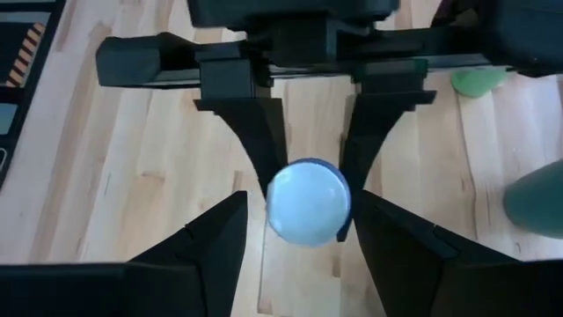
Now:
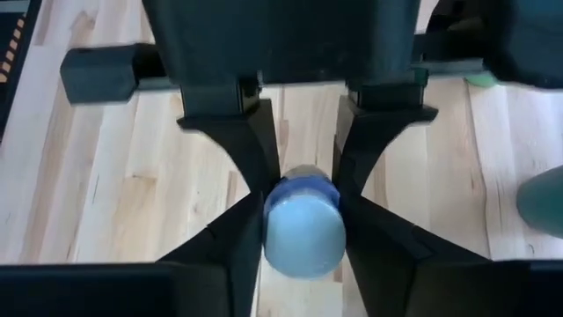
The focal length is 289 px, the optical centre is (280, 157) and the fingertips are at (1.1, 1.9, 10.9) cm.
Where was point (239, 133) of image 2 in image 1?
[251, 116]
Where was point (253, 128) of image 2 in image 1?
[264, 110]
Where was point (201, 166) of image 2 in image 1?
[207, 166]
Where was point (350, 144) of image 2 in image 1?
[354, 128]
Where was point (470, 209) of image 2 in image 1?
[460, 209]
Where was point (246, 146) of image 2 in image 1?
[256, 131]
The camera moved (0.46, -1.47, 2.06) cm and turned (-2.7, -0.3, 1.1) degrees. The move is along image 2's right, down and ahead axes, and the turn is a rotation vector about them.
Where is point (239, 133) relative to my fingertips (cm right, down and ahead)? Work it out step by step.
Match in image 1: (251, 116)
Lens distortion: small
With the camera's turn undone = (251, 116) rotated by (2.7, 0.3, -1.1) degrees = (251, 103)
Shift in y = 103 - 133 = -30 px
Pixels from centre = 103 - 157 = -54 px
Depth = (focal length * move down - pixels from centre * move ahead) / shift = (289 * (-1.47) - (-54) * 2.06) / (-30) = (-424.83 - (-111.24)) / (-30) = -313.59 / (-30) = 10.5 cm
Right of the camera = (x - centre x) * depth / focal length = (239 - 280) * 10.5 / 289 = -1.5 cm
Down from the camera = (y - centre y) * depth / focal length = (133 - 157) * 10.5 / 289 = -0.9 cm
From the fingertips = (right, down, depth) - fingertips = (-1.5, -0.9, 10.5) - (1.1, 1.9, 10.9) = (-2.6, -2.8, -0.4) cm
Between the fingers? no
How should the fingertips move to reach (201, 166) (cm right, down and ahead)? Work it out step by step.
Match in image 1: (207, 166)
Lens distortion: small
With the camera's turn undone = (207, 166) rotated by (2.7, 0.3, -1.1) degrees = (209, 154)
Shift in y = 154 - 166 = -12 px
Pixels from centre = 154 - 157 = -3 px
Depth = (focal length * move down - pixels from centre * move ahead) / shift = (289 * (-1.47) - (-3) * 2.06) / (-12) = (-424.83 - (-6.18)) / (-12) = -418.65 / (-12) = 34.9 cm
Right of the camera = (x - centre x) * depth / focal length = (201 - 280) * 34.9 / 289 = -9.5 cm
Down from the camera = (y - centre y) * depth / focal length = (166 - 157) * 34.9 / 289 = 1.1 cm
From the fingertips = (right, down, depth) - fingertips = (-9.5, 1.1, 34.9) - (1.1, 1.9, 10.9) = (-10.6, -0.8, 24.0) cm
Between the fingers? no
